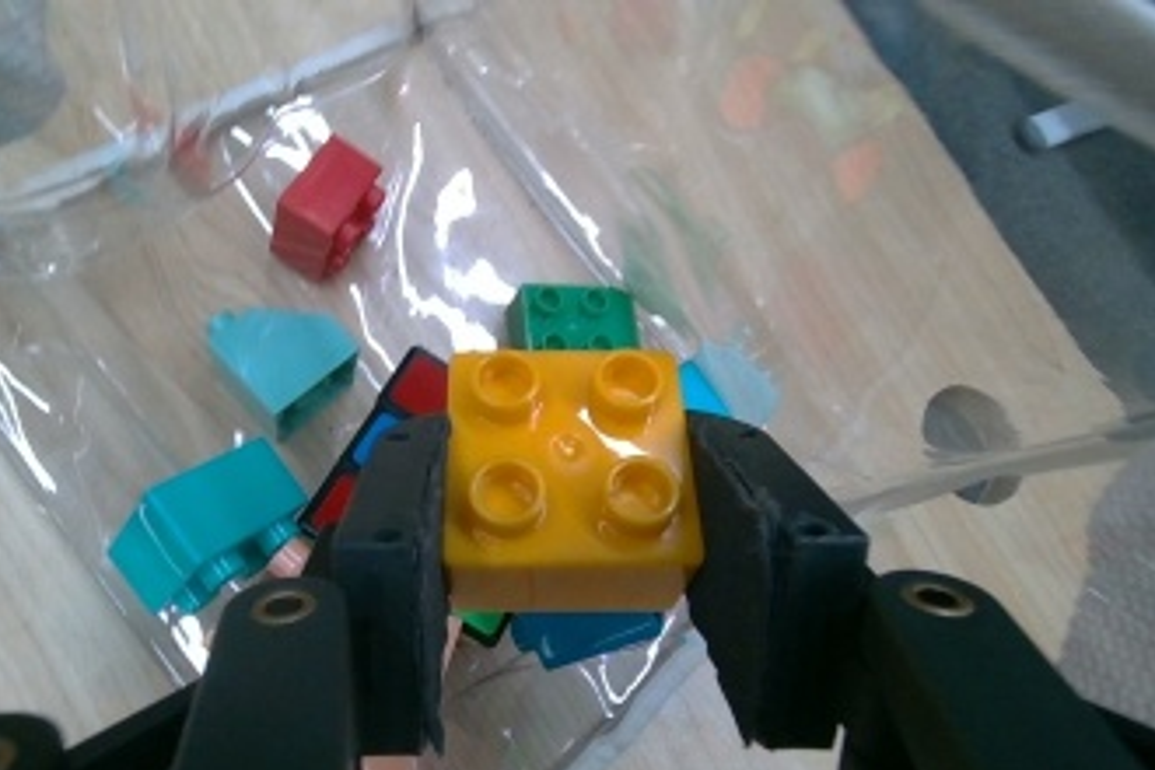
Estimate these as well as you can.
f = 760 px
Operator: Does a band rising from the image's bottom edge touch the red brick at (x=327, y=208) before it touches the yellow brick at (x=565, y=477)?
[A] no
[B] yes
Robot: A
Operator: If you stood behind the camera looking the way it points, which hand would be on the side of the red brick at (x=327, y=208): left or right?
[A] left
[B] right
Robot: A
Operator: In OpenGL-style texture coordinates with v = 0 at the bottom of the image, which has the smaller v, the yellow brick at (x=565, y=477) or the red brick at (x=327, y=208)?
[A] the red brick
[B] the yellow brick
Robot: B
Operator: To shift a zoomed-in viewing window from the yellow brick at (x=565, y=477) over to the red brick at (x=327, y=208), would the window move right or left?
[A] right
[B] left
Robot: B
